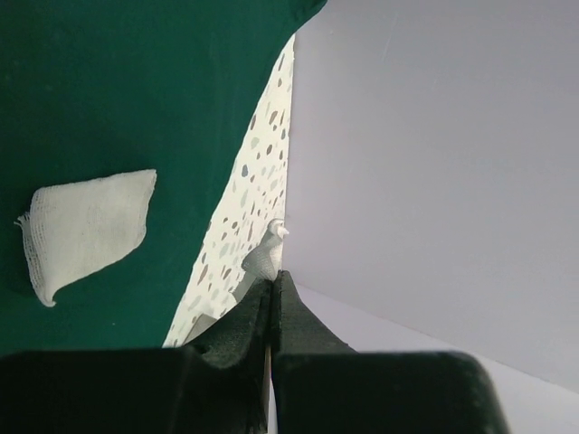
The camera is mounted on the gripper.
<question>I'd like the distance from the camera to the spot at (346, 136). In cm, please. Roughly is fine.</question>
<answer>41 cm</answer>
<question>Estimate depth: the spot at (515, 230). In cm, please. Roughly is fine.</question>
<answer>41 cm</answer>
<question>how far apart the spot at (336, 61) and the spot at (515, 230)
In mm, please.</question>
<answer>285 mm</answer>
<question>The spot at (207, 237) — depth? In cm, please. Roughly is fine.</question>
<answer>30 cm</answer>
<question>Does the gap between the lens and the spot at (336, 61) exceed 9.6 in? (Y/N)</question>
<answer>Y</answer>
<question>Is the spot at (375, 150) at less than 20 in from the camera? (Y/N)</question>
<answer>Y</answer>
